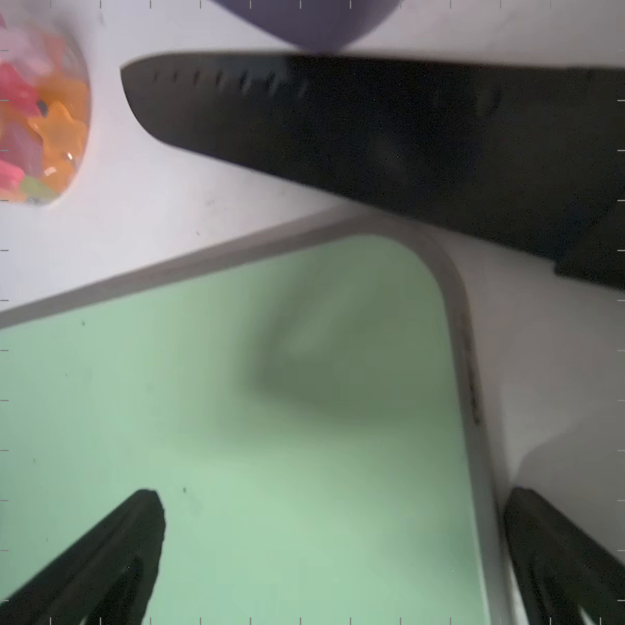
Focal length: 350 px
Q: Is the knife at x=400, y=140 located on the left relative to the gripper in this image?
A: no
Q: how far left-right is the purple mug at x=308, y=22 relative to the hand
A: 0.3 inches to the left, roughly.
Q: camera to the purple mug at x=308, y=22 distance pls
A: About 4.3 inches from the camera.
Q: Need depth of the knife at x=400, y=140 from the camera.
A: About 4.1 inches from the camera.
